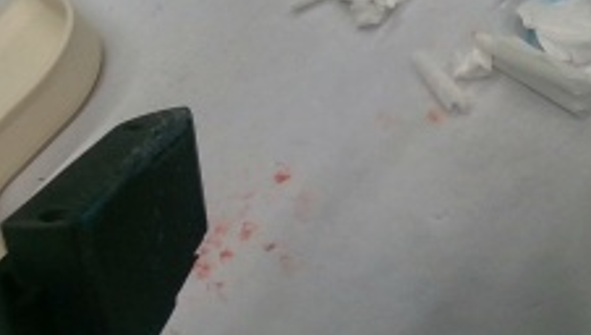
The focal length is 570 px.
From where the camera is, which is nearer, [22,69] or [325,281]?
[325,281]

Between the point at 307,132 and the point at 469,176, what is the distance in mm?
51

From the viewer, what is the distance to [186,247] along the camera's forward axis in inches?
4.17

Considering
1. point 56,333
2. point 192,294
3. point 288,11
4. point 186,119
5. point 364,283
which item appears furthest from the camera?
point 288,11

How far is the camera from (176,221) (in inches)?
4.01

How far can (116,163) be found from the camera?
90 millimetres

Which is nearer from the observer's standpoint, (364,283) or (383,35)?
(364,283)

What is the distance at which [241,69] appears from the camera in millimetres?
194

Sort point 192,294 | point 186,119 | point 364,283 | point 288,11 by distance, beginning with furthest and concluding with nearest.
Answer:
point 288,11 → point 192,294 → point 364,283 → point 186,119

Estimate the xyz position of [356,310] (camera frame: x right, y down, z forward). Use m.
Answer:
(0.015, 0.034, 0.133)

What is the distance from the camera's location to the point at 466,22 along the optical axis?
16.3cm

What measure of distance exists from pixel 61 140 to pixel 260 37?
0.08 m

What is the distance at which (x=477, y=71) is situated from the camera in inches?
5.96

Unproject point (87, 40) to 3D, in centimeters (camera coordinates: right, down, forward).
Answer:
(-7.3, -4.6, 21.9)

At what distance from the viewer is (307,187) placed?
0.516ft

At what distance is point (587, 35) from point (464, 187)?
53mm

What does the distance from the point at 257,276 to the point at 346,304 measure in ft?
0.09

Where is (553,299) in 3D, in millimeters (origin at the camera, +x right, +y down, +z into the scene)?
(55, 28, 114)

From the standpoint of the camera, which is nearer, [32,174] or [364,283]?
[364,283]

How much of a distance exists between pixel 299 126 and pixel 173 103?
2.04 inches

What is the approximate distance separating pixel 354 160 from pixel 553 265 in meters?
0.06

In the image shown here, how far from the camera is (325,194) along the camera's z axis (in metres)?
0.15

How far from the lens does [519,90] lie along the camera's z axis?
0.14m
